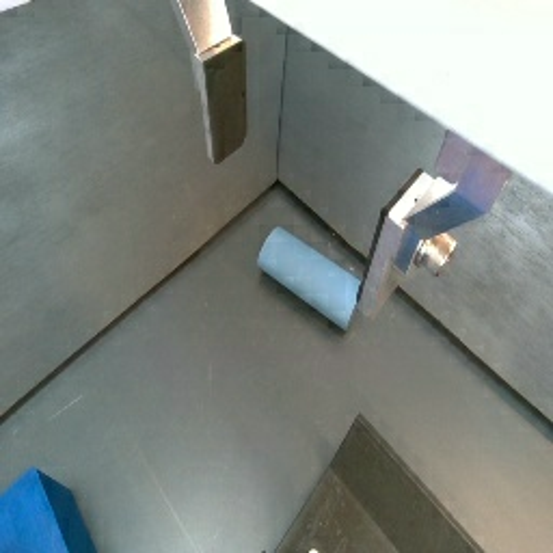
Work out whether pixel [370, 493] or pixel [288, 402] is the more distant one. pixel [288, 402]
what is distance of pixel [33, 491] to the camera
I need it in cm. approx. 21.2 centimetres
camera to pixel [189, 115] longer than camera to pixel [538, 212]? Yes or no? yes
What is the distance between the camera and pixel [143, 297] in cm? approx. 33.9 centimetres
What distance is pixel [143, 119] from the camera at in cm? approx. 32.4 centimetres
